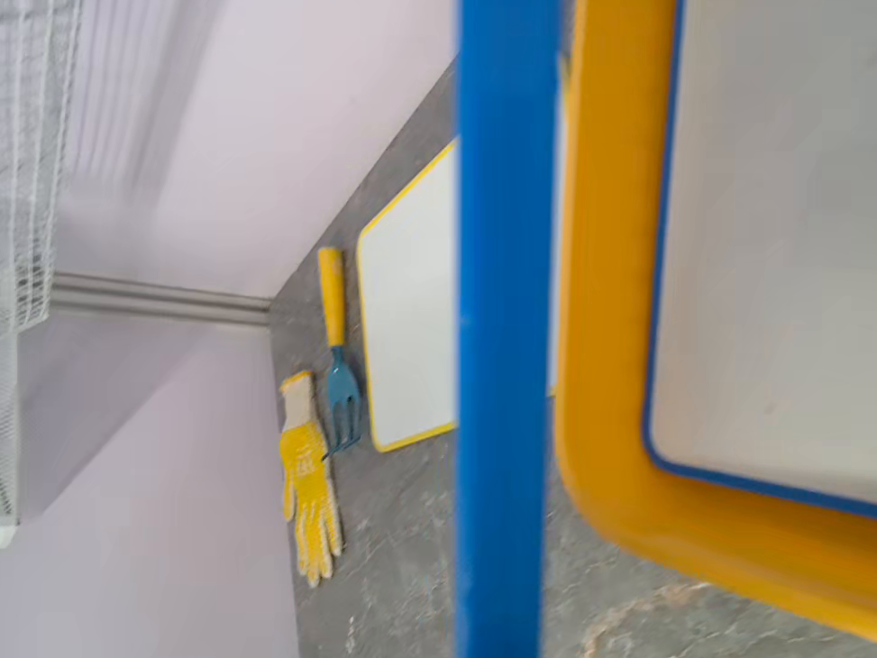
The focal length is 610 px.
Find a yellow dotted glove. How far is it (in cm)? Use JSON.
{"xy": [310, 506], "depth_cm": 69.1}
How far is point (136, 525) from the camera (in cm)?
72.2
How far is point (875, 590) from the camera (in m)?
0.204
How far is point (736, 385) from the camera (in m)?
0.285
